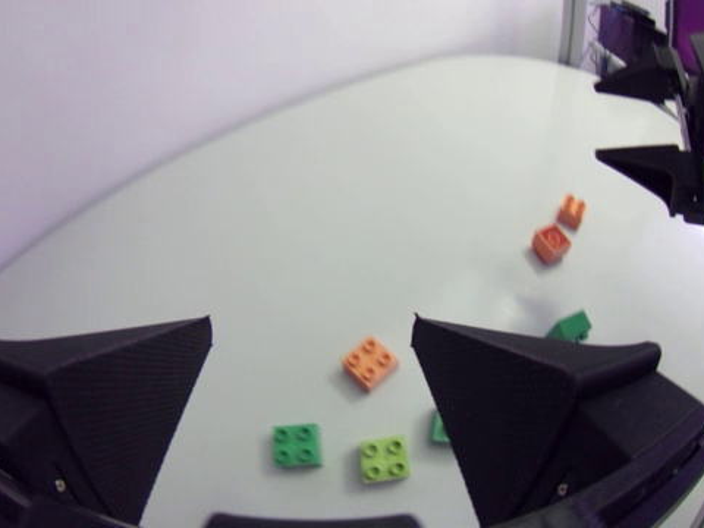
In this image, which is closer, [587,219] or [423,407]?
[423,407]

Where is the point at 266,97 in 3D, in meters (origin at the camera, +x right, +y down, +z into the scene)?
(-0.153, -0.307, 0.546)

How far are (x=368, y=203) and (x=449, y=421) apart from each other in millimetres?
310

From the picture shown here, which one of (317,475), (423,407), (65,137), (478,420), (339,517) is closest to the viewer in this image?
(478,420)

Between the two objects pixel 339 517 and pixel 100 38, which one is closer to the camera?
pixel 339 517

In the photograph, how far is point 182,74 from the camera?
0.42 m

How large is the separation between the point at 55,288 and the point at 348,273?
0.42m

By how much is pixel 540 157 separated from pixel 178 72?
1.890 feet

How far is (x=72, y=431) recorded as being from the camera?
3.9cm

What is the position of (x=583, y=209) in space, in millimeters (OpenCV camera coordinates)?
(273, -57, 317)

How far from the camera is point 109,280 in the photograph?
0.34 m

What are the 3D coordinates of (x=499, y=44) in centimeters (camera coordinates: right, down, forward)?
(48.3, -65.5, 79.3)

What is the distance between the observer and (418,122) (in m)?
0.49

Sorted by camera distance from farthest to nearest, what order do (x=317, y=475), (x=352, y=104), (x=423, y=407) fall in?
(x=352, y=104) → (x=423, y=407) → (x=317, y=475)

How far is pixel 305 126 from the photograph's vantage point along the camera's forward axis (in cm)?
51.0

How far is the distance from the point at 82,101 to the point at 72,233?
22.1cm

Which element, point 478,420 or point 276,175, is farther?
point 276,175

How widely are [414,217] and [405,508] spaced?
280 mm

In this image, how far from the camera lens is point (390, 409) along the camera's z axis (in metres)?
0.23

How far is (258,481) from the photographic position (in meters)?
0.20

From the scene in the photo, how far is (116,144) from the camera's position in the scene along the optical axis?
0.43m

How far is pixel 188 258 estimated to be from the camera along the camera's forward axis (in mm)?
348

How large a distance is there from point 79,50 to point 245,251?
1.355ft
